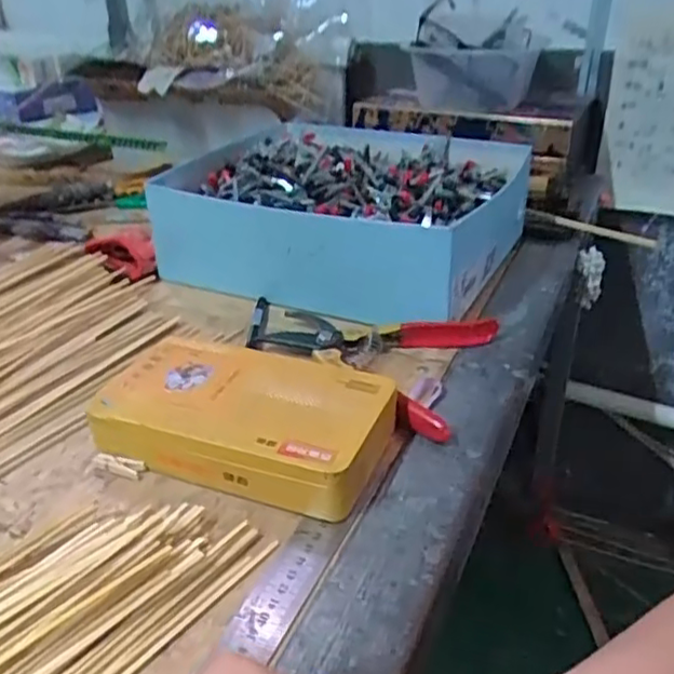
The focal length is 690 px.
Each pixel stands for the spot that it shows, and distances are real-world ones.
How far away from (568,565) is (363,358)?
860 millimetres

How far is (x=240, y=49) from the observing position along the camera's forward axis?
95.9 cm

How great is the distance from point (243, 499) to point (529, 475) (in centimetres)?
87.7

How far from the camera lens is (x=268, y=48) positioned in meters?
1.010

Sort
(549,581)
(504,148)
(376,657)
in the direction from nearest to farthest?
(376,657)
(504,148)
(549,581)

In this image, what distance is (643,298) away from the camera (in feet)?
3.579

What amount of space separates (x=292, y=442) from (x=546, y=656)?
88.4 centimetres

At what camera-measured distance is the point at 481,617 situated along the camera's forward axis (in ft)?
3.652

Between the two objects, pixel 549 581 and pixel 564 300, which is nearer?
pixel 564 300

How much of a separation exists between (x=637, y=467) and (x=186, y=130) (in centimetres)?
91.0

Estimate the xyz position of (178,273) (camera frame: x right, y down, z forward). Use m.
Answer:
(-0.154, -0.062, 0.671)

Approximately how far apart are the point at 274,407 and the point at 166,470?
7.9cm

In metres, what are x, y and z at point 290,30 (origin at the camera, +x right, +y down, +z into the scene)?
(-0.069, -0.451, 1.014)

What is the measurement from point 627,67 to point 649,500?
2.346 feet

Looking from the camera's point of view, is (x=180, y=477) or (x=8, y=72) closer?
(x=180, y=477)

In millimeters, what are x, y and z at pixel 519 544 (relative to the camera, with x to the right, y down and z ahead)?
(319, 364, 1207)

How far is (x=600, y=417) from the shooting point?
3.735 ft

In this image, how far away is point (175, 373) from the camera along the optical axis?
18.73 inches

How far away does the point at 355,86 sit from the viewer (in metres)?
1.073

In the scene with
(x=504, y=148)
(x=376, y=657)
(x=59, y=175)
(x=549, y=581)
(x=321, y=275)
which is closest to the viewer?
(x=376, y=657)

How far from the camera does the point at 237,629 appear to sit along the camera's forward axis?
343 millimetres

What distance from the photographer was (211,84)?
0.938 metres

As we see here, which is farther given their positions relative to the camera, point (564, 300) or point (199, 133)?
point (199, 133)
